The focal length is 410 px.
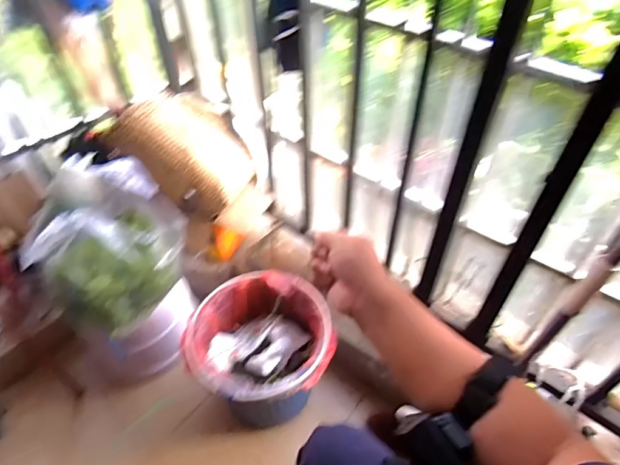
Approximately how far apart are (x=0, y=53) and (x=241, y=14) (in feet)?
1.971

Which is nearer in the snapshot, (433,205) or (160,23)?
(433,205)

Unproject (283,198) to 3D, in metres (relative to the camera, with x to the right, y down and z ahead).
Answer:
(-0.075, -0.097, 1.178)

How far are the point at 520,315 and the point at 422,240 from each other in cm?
37.2

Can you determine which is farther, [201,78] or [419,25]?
[201,78]

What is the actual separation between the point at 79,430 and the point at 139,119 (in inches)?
30.66

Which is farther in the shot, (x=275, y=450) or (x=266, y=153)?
(x=266, y=153)

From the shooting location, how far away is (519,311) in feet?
3.730

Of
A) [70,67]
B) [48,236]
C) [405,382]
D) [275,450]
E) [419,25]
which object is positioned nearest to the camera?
[405,382]

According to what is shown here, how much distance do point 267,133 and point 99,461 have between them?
0.924 meters

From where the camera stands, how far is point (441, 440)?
13.65 inches

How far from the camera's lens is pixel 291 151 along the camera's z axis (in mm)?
1094

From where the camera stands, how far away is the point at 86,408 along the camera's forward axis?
3.495 feet

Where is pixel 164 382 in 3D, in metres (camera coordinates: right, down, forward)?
(-0.382, 0.396, 1.097)

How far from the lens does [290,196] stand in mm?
1171

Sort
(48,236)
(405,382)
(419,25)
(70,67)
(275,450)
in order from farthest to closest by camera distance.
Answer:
(70,67)
(275,450)
(48,236)
(419,25)
(405,382)

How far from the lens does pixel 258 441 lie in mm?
987

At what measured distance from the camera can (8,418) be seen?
0.996 m

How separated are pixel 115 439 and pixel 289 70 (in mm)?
1024

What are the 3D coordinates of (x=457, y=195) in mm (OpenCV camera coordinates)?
(271, -67, 731)

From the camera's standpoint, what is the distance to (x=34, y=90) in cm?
109.3

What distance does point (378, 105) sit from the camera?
91.6cm

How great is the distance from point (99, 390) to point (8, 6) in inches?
37.40
